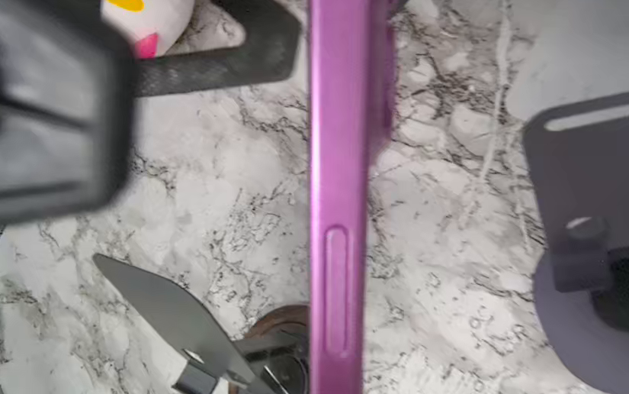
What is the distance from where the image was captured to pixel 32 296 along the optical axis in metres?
0.476

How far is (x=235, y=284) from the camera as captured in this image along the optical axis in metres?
0.365

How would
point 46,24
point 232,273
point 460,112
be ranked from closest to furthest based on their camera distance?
point 46,24
point 460,112
point 232,273

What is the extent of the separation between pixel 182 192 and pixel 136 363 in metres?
0.129

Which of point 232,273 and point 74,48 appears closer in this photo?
point 74,48

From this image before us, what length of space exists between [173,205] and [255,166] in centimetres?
8.2

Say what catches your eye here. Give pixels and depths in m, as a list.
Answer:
- phone (341, 107): 0.062 m

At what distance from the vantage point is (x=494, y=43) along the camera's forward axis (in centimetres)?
32.3

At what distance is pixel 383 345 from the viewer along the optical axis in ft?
0.971

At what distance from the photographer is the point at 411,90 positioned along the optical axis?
343 mm

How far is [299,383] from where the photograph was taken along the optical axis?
0.298 meters

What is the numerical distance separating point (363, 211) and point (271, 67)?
0.083 meters

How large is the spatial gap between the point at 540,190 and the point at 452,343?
12.0 cm

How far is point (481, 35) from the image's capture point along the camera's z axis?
1.080 ft

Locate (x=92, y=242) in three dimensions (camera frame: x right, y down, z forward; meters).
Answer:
(-0.196, 0.039, 0.457)

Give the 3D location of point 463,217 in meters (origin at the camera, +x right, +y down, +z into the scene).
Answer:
(0.087, 0.012, 0.297)

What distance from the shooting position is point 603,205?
7.34 inches
